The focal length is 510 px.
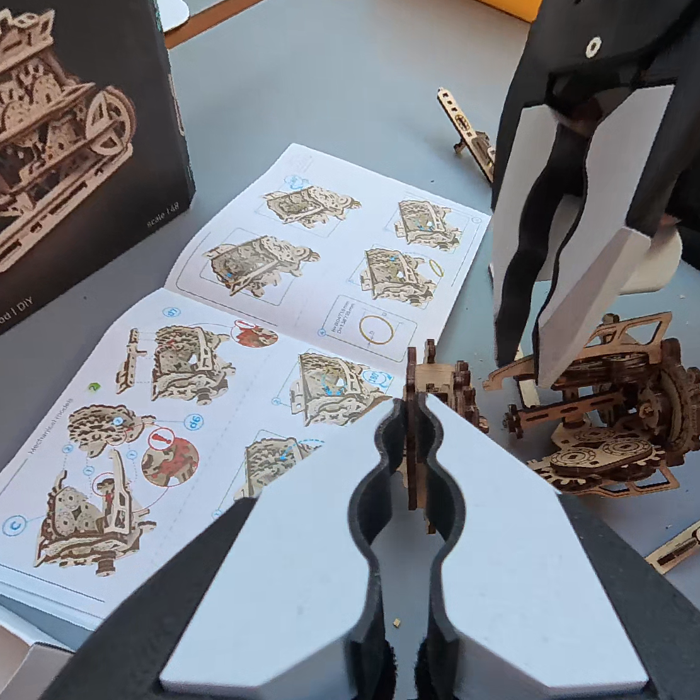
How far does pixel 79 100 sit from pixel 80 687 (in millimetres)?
241

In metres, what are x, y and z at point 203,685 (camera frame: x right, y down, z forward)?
(-0.018, 0.043, 0.060)

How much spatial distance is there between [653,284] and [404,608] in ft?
0.54

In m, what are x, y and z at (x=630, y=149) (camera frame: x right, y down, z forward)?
(0.093, -0.062, 0.169)

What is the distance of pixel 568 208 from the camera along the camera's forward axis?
0.704 feet

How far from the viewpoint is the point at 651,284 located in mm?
197

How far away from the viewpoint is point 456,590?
0.228 feet

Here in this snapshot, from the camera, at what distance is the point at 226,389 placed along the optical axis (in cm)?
23.8

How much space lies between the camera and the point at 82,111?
248 millimetres

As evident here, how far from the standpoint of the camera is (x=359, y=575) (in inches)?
2.93

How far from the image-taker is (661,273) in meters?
0.20

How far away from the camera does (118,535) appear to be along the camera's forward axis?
7.84 inches

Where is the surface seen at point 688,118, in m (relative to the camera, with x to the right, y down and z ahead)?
(0.101, -0.066, 0.153)

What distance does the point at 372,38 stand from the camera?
484 millimetres
